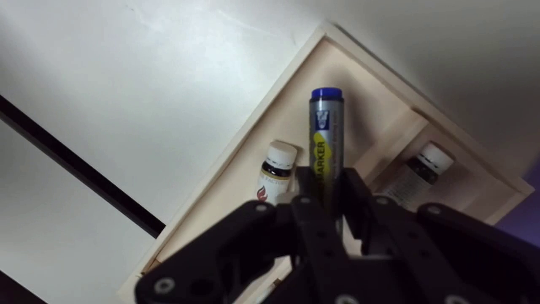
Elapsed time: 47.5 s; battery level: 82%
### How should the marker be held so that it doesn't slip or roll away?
Grip it firmly around the middle of its barrel, without pulling on the cap.

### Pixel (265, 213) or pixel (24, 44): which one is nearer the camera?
pixel (265, 213)

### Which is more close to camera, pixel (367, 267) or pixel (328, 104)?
pixel (367, 267)

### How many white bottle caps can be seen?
Two white bottle caps can be seen.

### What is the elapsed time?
The elapsed time is 47.5 s.

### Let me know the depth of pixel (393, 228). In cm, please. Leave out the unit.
10.1

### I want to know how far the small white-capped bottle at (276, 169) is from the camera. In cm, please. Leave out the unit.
22.7

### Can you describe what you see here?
A dark gripper reaches over a pale wooden tray with compartments, with a blue-capped marker at its fingers. Small bottles with white caps lie in the tray, which rests on a light surface.

